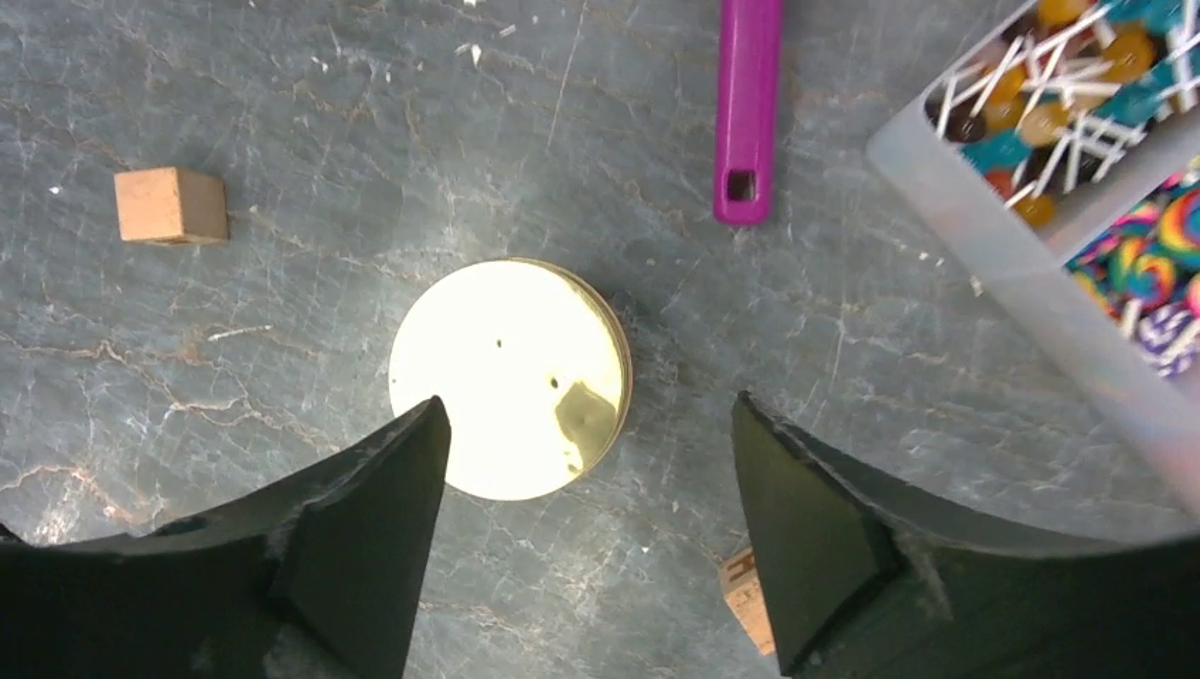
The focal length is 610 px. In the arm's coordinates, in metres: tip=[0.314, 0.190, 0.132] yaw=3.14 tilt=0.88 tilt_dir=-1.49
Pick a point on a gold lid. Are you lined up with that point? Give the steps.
Gold lid: pixel (510, 345)
Spot straight below the gripper: (610, 388)
Gap right in the picture ≈ -0.034 m
Gap up in the picture ≈ 0.014 m
Picture right, in the arm's axes = (cos(yaw), sin(yaw)) = (cos(3.14), sin(3.14)) = (-1.000, 0.002)
Picture up, in the arm's axes = (-sin(yaw), cos(yaw)) = (-0.002, -1.000)
Move = gap right * picture right + gap up * picture up = -0.034 * (-1.000, 0.002) + 0.014 * (-0.002, -1.000) = (0.034, -0.014) m
New position = tip + move = (0.314, 0.190) + (0.034, -0.014) = (0.348, 0.176) m
Distance to move = sqrt(0.034^2 + (-0.014)^2) = 0.037 m
Lined up (within 0.02 m)? 0.037 >= 0.02, so no
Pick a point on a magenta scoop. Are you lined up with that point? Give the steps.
Magenta scoop: pixel (743, 71)
Spot straight below the gripper: (610, 388)
Gap right in the picture ≈ 0.048 m
Gap up in the picture ≈ 0.117 m
Picture right, in the arm's axes = (cos(yaw), sin(yaw)) = (cos(3.14), sin(3.14)) = (-1.000, 0.002)
Picture up, in the arm's axes = (-sin(yaw), cos(yaw)) = (-0.002, -1.000)
Move = gap right * picture right + gap up * picture up = 0.048 * (-1.000, 0.002) + 0.117 * (-0.002, -1.000) = (-0.048, -0.117) m
New position = tip + move = (0.314, 0.190) + (-0.048, -0.117) = (0.266, 0.073) m
Distance to move = sqrt((-0.048)^2 + (-0.117)^2) = 0.126 m
Lined up (within 0.02 m)? 0.126 >= 0.02, so no
